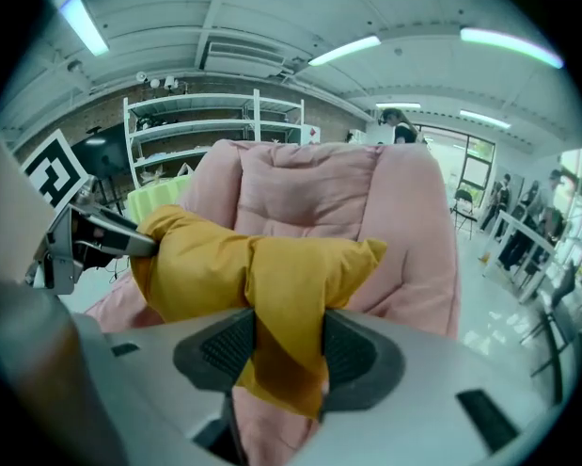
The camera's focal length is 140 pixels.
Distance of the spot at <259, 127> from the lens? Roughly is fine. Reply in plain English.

From the viewpoint of this photo, the spot at <259, 127> is 207 cm away.

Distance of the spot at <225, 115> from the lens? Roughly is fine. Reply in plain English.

From the viewpoint of this photo, the spot at <225, 115> is 207 cm away.

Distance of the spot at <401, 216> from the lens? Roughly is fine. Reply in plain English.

From the viewpoint of this photo, the spot at <401, 216> is 21 cm away.

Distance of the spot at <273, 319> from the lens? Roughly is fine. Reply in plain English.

From the viewpoint of this photo, the spot at <273, 319> is 9 cm away.

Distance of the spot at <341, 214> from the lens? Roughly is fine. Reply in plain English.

From the viewpoint of this photo, the spot at <341, 214> is 31 cm away.

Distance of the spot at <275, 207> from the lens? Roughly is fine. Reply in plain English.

From the viewpoint of this photo, the spot at <275, 207> is 36 cm away.

